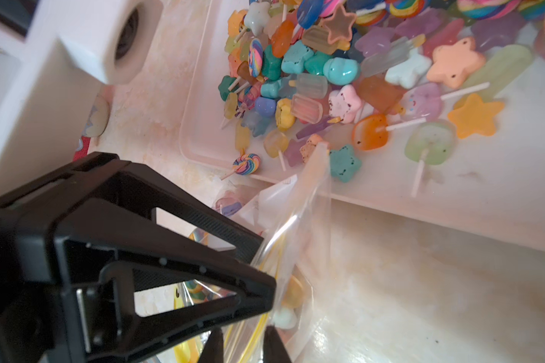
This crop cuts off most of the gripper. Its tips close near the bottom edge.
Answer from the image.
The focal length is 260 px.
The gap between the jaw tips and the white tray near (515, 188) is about 14.6 centimeters.
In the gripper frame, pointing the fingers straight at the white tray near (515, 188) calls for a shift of 13.2 centimeters right and 3.7 centimeters up.
